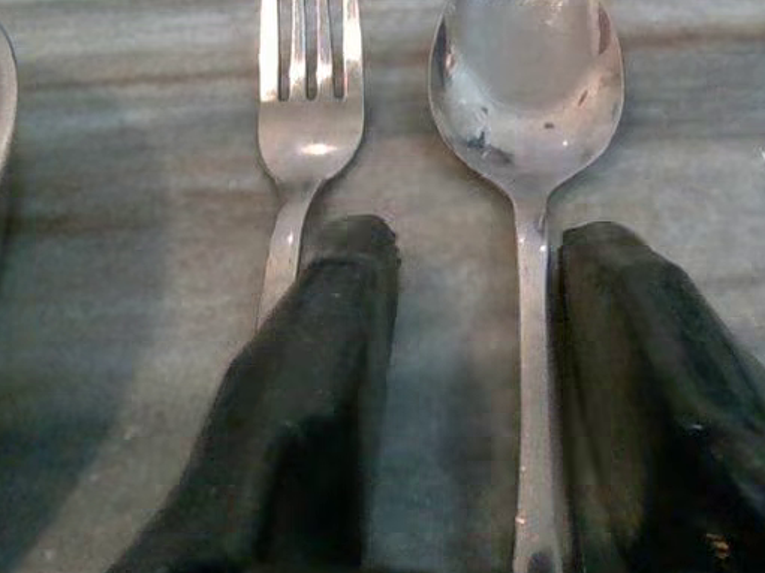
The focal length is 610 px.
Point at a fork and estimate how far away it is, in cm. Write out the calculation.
Position in the image: (310, 132)
Endpoints: (259, 115), (363, 115)
Size in the image = 363 - 259 = 104 px
Physical size: about 2.1 cm
Distance from the camera = focal length * physical size / size in the image = 610 * 2.1 / 104 = 12.3 cm
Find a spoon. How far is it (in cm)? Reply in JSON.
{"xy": [527, 56], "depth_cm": 12.5}
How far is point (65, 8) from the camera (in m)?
0.152
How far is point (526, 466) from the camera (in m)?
0.080
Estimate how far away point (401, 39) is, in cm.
13.6
